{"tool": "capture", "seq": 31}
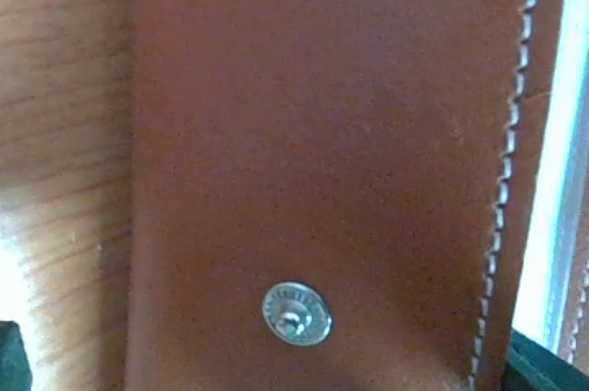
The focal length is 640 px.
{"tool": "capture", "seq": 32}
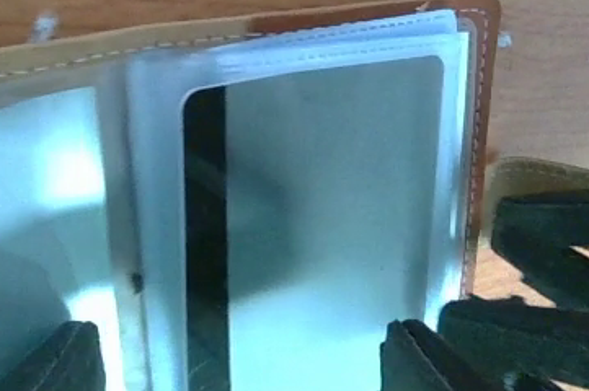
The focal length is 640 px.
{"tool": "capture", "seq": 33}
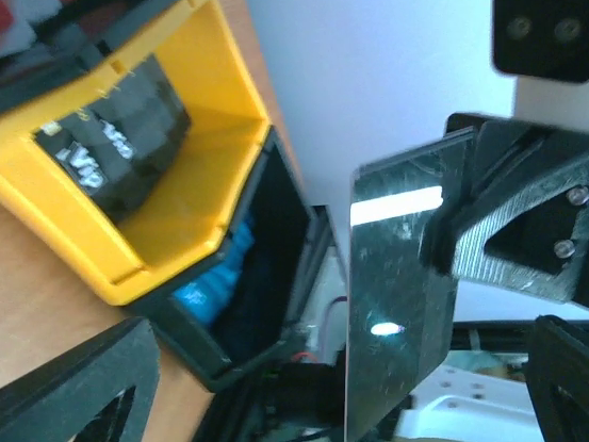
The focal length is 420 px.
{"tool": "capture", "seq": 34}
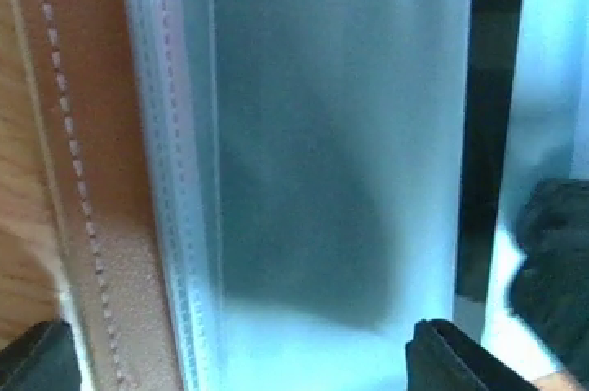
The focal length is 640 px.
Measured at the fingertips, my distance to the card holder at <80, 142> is 4.0 centimetres.
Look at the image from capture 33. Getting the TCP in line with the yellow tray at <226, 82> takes 8.7 centimetres to the left and 1.2 centimetres up.
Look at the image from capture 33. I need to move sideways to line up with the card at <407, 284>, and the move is 2.0 centimetres to the right.
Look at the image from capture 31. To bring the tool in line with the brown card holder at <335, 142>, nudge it right.
